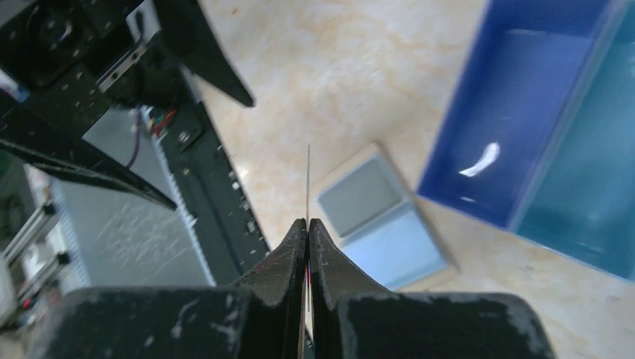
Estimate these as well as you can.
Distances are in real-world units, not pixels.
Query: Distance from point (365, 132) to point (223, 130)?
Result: 8.7 in.
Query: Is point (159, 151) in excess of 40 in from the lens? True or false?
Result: False.
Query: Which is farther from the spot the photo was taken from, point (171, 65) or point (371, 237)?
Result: Point (171, 65).
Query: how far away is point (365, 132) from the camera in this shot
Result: 14.3 in.
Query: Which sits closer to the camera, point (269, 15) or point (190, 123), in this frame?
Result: Point (269, 15).
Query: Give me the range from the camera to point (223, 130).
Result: 18.6 in.
